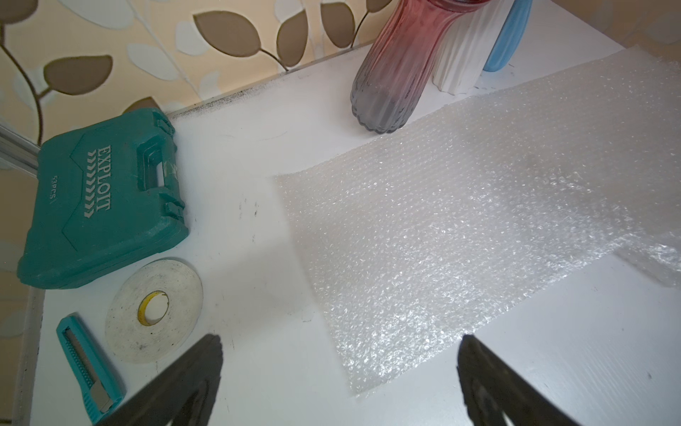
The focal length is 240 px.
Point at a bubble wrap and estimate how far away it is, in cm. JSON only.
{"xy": [448, 218], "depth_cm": 34.8}
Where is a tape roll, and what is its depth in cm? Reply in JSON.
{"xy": [140, 342], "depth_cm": 30.2}
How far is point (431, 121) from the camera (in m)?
0.424
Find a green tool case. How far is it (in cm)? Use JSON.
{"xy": [107, 213], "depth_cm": 32.8}
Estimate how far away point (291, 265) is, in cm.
33.5
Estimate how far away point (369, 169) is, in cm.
39.1
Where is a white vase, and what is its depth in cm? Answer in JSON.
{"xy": [471, 36], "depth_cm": 36.5}
